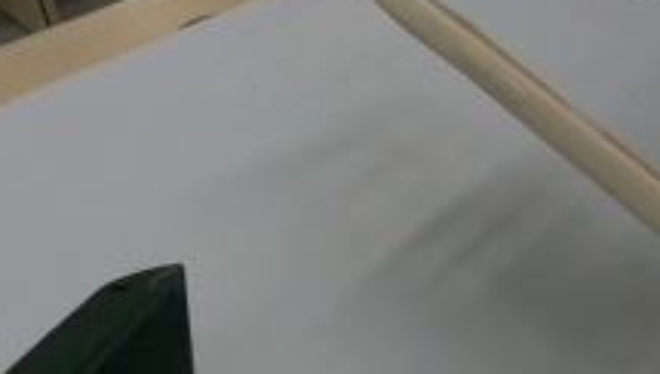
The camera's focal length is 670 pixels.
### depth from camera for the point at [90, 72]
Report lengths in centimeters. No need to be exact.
42 centimeters.

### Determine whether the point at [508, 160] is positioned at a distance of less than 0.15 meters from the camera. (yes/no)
No.

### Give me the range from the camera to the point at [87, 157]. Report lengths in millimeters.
358 millimeters.

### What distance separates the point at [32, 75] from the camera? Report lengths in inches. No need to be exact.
18 inches.

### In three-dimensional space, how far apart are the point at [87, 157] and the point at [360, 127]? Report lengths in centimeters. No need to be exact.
14 centimeters.

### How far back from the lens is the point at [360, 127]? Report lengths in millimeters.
375 millimeters.

